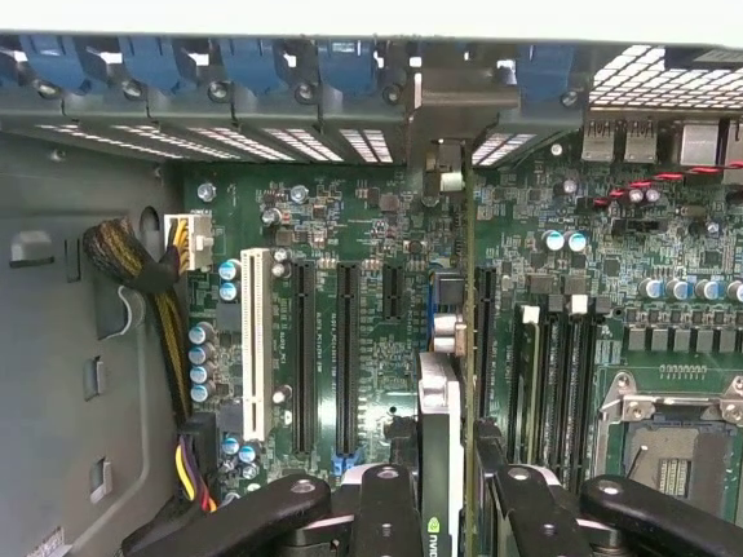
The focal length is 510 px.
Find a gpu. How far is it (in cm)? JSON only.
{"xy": [441, 407], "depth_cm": 13.6}
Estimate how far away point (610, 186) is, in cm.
22.8
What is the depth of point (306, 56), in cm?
11.5
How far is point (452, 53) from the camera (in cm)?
11.2
